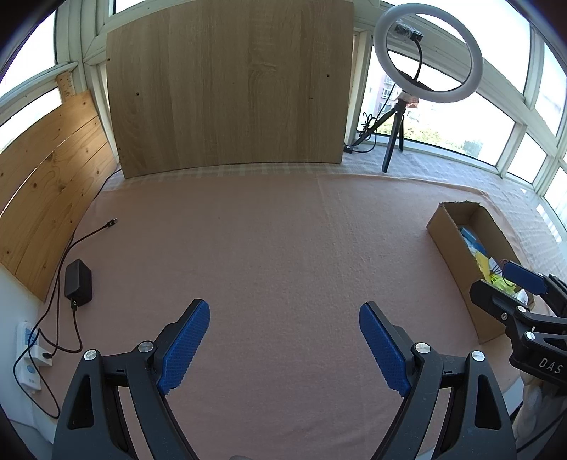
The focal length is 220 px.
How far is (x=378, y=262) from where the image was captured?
31.2 cm

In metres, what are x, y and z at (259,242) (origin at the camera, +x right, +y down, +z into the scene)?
(-0.038, 0.003, 0.326)

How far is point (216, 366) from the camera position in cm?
21.1

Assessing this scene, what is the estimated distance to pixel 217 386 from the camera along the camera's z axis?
0.196m

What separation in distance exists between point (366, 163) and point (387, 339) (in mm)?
514

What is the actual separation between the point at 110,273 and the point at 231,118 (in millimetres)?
379

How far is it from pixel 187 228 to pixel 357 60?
21.24 inches

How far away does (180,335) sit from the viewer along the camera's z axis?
7.7 cm

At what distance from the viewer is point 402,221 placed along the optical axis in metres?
0.371

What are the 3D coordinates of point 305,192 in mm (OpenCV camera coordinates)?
(40, -93, 408)

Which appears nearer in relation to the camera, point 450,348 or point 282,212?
point 450,348

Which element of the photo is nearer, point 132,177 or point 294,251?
point 294,251

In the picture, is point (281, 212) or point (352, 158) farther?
point (352, 158)

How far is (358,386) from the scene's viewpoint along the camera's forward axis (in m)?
0.200

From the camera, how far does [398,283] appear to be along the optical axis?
0.287 m

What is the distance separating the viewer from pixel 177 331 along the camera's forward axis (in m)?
0.079

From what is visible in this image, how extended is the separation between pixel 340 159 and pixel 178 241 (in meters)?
0.393
